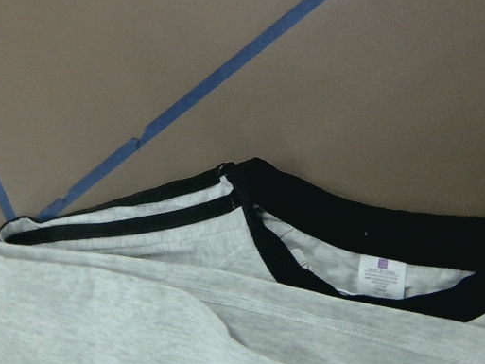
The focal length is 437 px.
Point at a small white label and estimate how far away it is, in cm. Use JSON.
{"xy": [382, 271], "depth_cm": 25.1}
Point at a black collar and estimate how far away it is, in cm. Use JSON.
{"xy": [369, 225], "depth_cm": 25.6}
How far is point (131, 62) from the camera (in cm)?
32.1
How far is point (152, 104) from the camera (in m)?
0.311
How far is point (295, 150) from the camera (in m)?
0.276
